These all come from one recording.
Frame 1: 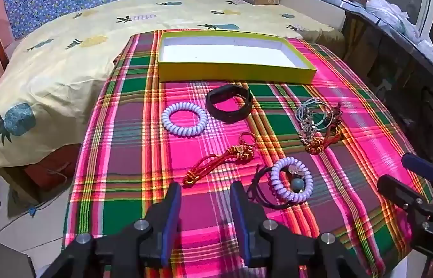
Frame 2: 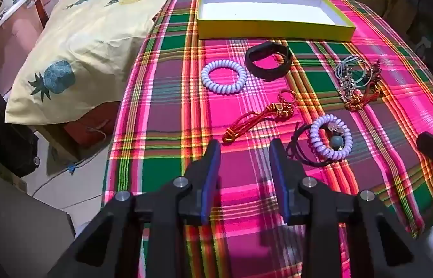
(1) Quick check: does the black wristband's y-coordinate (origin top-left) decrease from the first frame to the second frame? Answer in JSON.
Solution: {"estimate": "yes"}
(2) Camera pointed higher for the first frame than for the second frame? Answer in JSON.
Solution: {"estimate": "yes"}
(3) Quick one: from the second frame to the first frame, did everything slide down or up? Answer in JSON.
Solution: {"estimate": "down"}
